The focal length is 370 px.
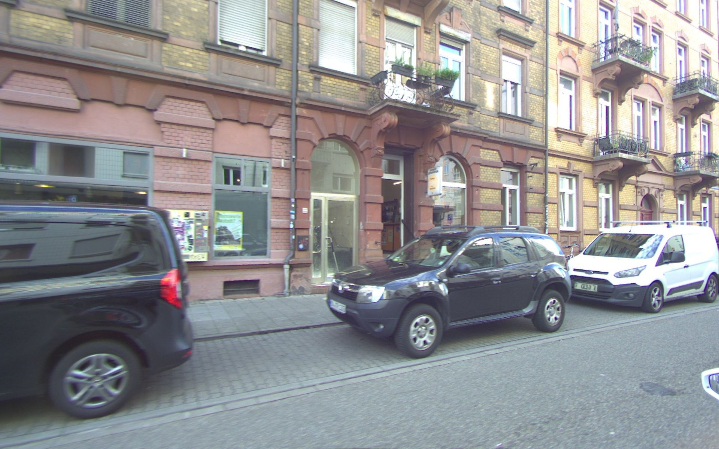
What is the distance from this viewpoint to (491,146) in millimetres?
12174

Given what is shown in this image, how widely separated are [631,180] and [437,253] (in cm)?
1434

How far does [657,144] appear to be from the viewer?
17514mm

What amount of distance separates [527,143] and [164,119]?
36.7 feet

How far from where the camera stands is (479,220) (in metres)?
11.9

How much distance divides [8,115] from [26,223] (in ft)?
17.0

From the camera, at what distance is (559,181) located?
1504 centimetres

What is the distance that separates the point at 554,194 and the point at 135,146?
43.1 ft

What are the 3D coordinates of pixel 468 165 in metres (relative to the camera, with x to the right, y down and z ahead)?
(3.33, -1.84, 11.56)

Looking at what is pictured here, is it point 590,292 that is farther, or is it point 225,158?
point 225,158

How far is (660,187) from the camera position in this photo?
56.7 feet

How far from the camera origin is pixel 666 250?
793 cm

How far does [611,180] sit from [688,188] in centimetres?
665

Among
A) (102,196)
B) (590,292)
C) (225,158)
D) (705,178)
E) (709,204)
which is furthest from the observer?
(709,204)

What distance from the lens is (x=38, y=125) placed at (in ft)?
21.9

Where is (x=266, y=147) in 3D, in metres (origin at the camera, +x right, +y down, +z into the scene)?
(-2.25, -1.80, 8.66)

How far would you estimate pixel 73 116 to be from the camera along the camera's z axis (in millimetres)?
6951

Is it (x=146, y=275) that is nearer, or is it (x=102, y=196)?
(x=146, y=275)

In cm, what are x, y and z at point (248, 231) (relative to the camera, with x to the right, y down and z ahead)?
(-262, 10, 852)

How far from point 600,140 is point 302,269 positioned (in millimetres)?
12707

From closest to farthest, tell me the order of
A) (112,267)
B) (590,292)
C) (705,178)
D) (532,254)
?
1. (112,267)
2. (532,254)
3. (590,292)
4. (705,178)

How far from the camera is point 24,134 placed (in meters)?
6.64
